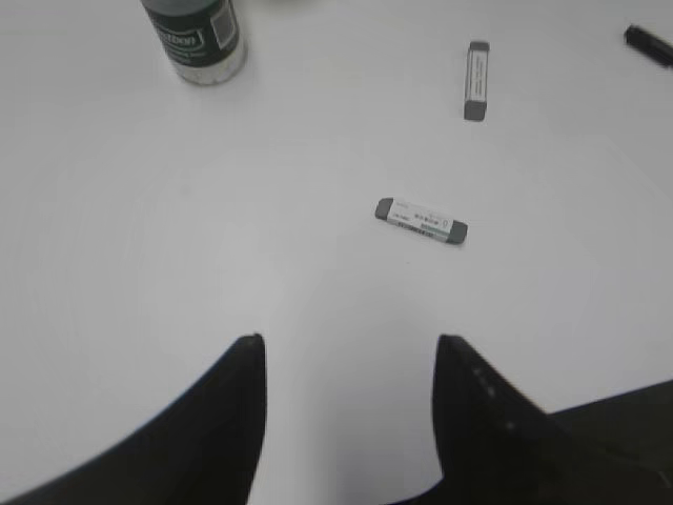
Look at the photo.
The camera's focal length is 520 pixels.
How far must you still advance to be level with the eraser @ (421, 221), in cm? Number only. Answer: 24.4
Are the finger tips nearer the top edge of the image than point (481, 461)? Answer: yes
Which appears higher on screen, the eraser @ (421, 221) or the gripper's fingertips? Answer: the eraser @ (421, 221)
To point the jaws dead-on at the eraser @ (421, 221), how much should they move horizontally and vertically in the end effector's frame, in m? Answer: right by 0.055, down by 0.046
